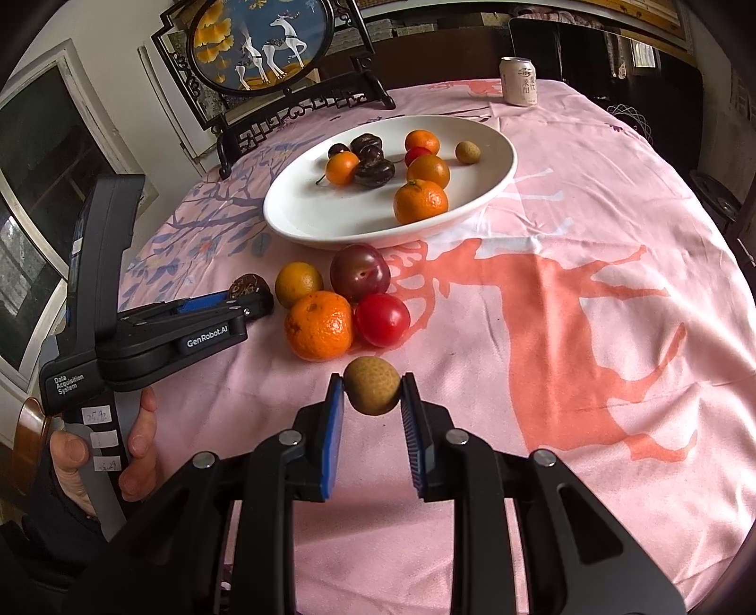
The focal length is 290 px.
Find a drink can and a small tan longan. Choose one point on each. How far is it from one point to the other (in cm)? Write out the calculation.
Drink can: pixel (519, 79), depth ≈ 32.2 cm
Small tan longan: pixel (372, 391), depth ≈ 10.9 cm
Offset in the image plane ≈ 47.5 cm
Depth offset = 32.2 − 10.9 = 21.3 cm
Total distance = √(offset in the image plane² + depth offset²) = √(47.5² + 21.3²) = 52.1 cm
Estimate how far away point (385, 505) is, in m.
0.118
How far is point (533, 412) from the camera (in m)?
0.127
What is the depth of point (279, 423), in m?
0.163
